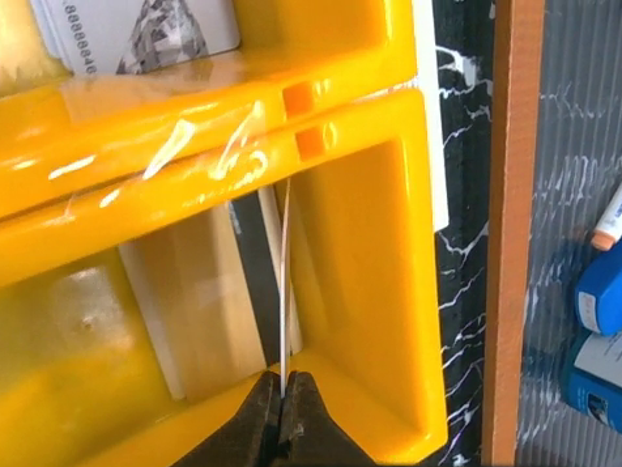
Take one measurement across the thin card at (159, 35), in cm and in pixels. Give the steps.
True size ≈ 5.7 cm
Endpoints: (43, 35), (238, 35)
Size in pixels = 238 − 43 = 195 px
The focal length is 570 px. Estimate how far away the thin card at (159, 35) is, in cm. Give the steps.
Distance = focal length × true size / size in pixels = 570 × 5.7 / 195 = 16.7 cm
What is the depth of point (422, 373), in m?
0.178
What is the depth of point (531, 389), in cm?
33.9
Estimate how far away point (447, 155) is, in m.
0.251
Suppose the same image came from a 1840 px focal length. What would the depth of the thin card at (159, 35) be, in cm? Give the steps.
Distance = focal length × true size / size in pixels = 1840 × 5.7 / 195 = 53.8 cm
